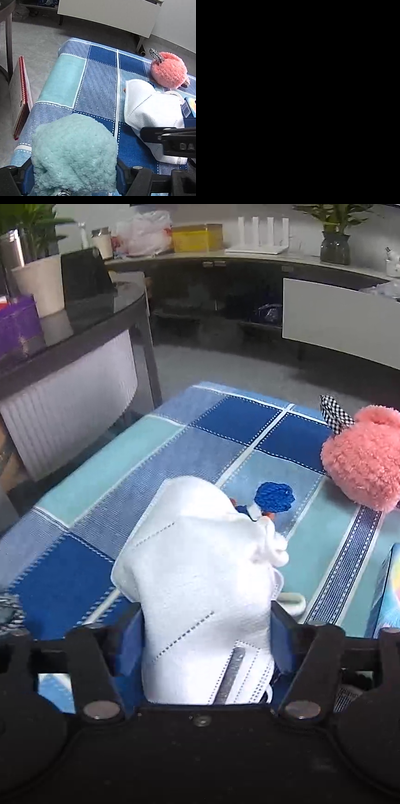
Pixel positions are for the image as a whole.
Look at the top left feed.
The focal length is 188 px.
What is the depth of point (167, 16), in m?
1.282
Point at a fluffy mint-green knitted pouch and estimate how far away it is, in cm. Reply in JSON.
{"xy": [73, 158], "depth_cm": 11.2}
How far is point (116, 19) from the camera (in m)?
0.996
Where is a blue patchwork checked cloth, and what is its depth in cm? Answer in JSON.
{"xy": [87, 75], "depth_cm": 30.3}
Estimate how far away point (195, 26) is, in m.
1.249
